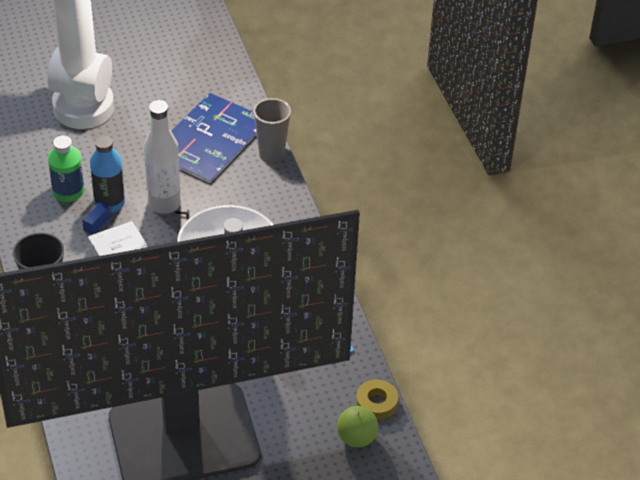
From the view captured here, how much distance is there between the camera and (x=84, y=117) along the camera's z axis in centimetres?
298.2

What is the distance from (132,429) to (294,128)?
6.356ft

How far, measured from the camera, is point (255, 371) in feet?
8.021

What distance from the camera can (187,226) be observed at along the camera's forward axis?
278.3cm

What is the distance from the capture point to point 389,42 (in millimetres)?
4608

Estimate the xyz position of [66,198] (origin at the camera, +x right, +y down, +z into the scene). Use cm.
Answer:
(-45.7, -7.5, 286.7)

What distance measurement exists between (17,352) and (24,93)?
0.930 m

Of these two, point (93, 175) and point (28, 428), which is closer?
point (93, 175)

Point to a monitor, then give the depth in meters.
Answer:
(178, 338), 2.339 meters

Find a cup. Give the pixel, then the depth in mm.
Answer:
(271,128), 2882 mm

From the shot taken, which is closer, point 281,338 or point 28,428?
point 281,338

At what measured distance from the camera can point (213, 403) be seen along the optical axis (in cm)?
255.8

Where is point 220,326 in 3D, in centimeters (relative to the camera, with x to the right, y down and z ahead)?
(-14.7, 12.8, 234.5)

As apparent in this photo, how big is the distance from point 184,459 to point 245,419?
0.401ft

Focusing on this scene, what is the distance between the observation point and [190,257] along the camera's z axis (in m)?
2.220

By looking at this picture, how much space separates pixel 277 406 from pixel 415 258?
1.504m

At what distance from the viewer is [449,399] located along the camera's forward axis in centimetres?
372.0

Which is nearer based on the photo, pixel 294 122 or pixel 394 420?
pixel 394 420

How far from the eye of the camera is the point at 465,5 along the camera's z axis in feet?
13.558
